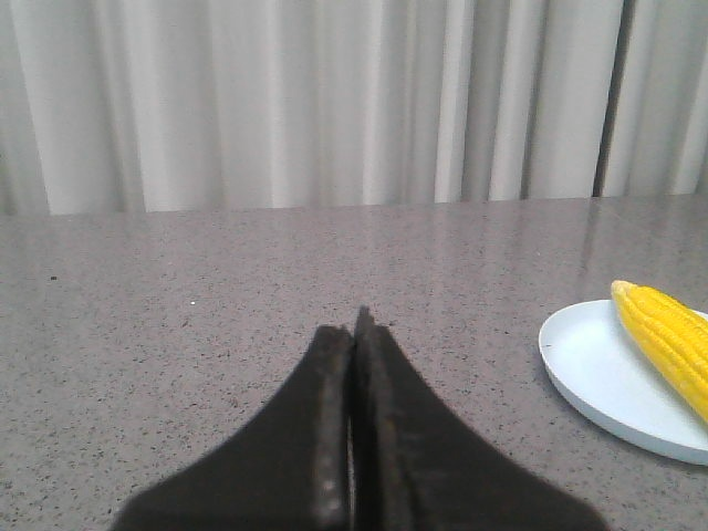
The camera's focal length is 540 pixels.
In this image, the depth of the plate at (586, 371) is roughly 40.9 centimeters.
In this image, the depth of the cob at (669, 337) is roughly 38.7 centimeters.
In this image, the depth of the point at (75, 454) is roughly 33.5 centimeters.
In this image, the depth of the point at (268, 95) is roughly 71.2 centimeters.
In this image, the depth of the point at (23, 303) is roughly 51.2 centimeters.
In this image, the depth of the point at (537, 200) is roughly 80.6 centimeters.
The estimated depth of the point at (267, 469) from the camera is 6.5 centimeters.
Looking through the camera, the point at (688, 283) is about 55.2 centimeters away.
